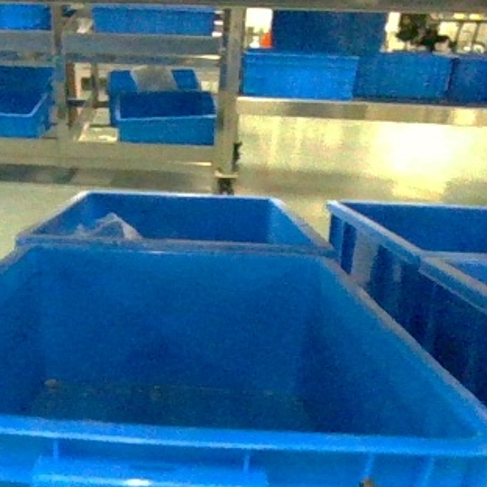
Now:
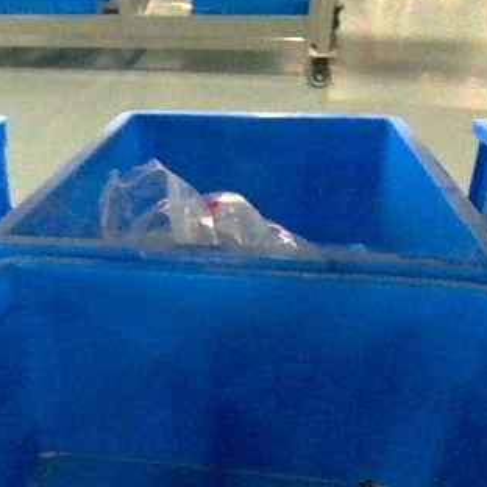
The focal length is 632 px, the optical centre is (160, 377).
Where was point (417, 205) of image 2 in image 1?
[287, 241]
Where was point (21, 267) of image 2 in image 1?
[44, 248]
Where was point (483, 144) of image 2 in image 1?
[333, 215]
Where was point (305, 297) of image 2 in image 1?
[215, 265]
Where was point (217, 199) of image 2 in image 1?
hidden
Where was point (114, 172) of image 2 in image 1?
[80, 226]
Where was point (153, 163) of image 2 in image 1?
[111, 215]
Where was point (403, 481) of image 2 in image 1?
[281, 385]
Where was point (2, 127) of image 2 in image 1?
out of view
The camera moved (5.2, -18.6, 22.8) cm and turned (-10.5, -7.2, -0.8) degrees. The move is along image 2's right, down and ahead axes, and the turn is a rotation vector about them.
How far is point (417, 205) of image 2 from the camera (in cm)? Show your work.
In image 1: (287, 241)
Lens distortion: small
Corrected for the turn = (287, 241) rotated by (10.5, 7.2, 0.8) degrees = (386, 108)
Shift in y = 108 - 205 = -97 px
Pixels from centre = 108 - 377 = -269 px
Depth = (focal length · move down - pixels from centre · move ahead) / shift = (632 · (-18.6) - (-269) · 22.8) / (-97) = (-11755.2 - (-6133.2)) / (-97) = -5622 / (-97) = 58.0 cm
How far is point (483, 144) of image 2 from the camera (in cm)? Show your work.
In image 1: (333, 215)
Lens distortion: small
Corrected for the turn = (333, 215) rotated by (10.5, 7.2, 0.8) degrees = (441, 76)
Shift in y = 76 - 144 = -68 px
Pixels from centre = 76 - 377 = -301 px
Depth = (focal length · move down - pixels from centre · move ahead) / shift = (632 · (-18.6) - (-301) · 22.8) / (-68) = (-11755.2 - (-6862.8)) / (-68) = -4892.4 / (-68) = 71.9 cm
